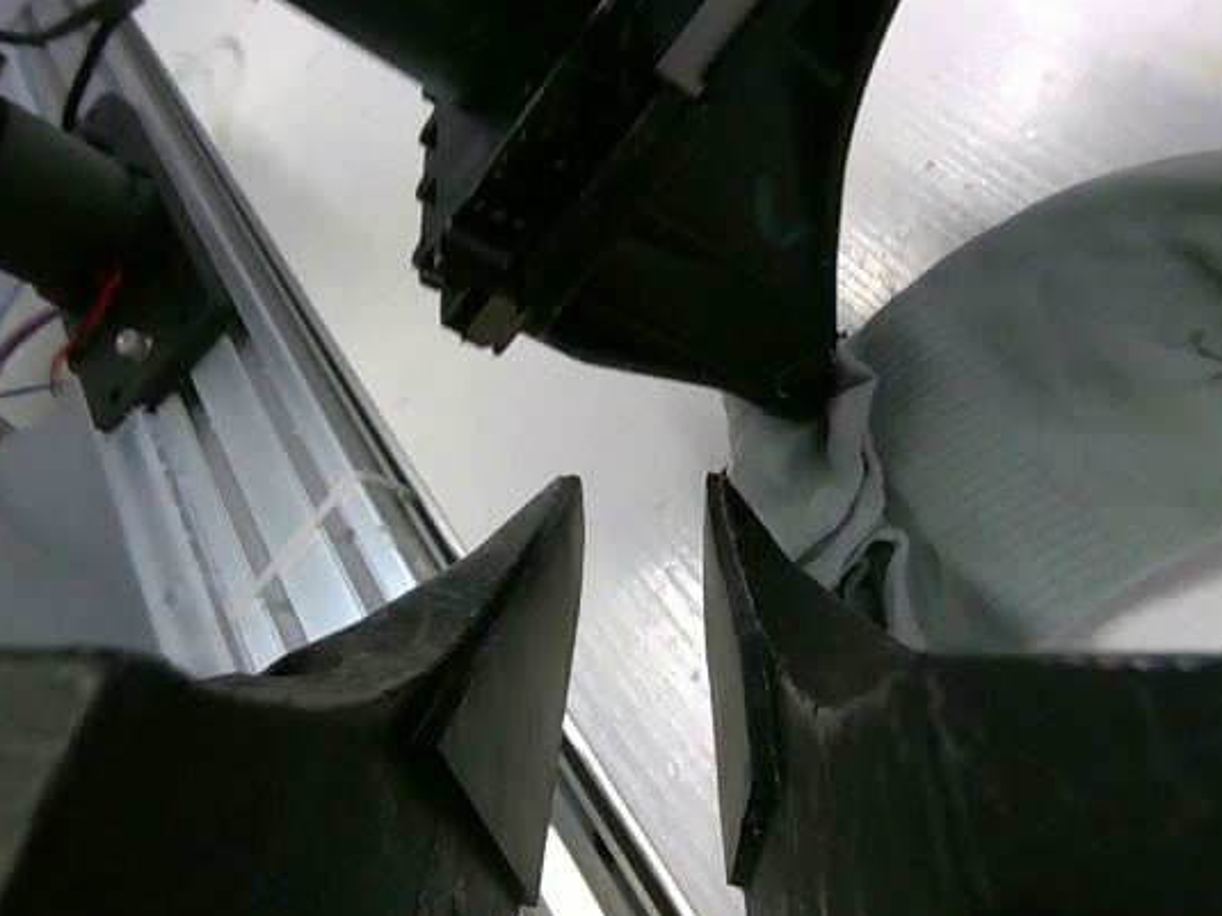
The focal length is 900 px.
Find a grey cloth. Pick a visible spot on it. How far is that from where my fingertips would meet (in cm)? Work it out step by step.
Where the fingertips would meet: at (639, 504), depth ≈ 14.9 cm
Grey cloth: at (1143, 362), depth ≈ 17.6 cm
Ahead = object depth - fingertip depth = 17.6 - 14.9 = 2.7 cm
Right of the fingertips ≈ 9.8 cm
Down from the fingertips ≈ -2.5 cm
Straight-line distance = sqrt(ahead^2 + right^2 + down^2) = sqrt(2.7^2 + 9.8^2 + (-2.5)^2) = 10.5 cm
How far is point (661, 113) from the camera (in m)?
0.12
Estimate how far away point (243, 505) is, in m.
0.29
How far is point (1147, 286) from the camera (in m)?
0.18
